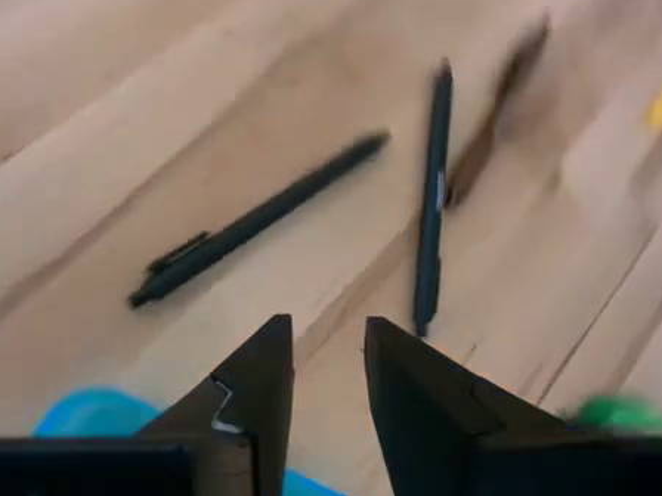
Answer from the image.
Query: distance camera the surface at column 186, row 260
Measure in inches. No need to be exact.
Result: 8 in.
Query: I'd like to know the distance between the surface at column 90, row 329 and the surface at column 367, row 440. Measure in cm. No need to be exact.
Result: 14 cm.
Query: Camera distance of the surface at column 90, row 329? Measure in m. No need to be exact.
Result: 0.19 m.
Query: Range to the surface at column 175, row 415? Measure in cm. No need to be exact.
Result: 6 cm.
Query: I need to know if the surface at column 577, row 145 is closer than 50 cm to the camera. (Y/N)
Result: Y.
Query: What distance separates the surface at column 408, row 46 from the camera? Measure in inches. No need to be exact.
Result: 11 in.
